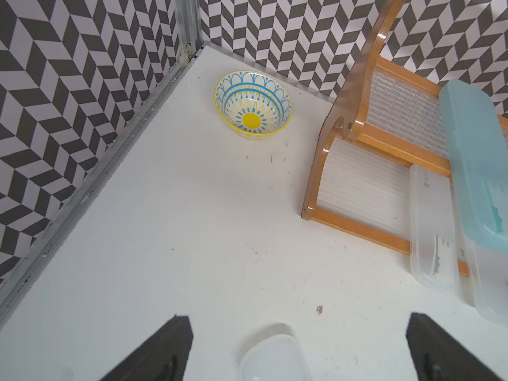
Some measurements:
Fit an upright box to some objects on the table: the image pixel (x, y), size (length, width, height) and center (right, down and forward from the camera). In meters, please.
1. blue yellow patterned bowl: [256, 105], [0.124, 0.089, 0.051], [-0.003, -0.138, 0.408] m

